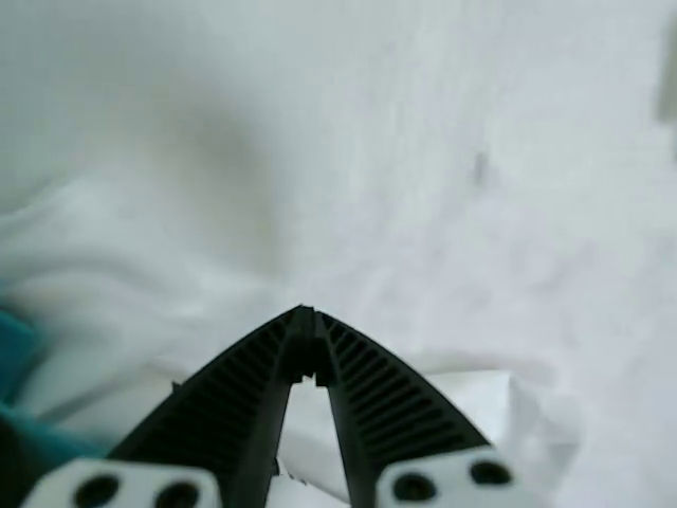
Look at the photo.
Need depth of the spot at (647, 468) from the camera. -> Around 177 mm.
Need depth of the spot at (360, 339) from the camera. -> Around 114 mm.
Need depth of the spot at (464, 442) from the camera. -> Around 85 mm.
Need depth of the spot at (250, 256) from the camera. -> Around 131 mm.
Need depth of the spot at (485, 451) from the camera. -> Around 81 mm.
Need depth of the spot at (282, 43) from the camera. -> Around 106 mm.
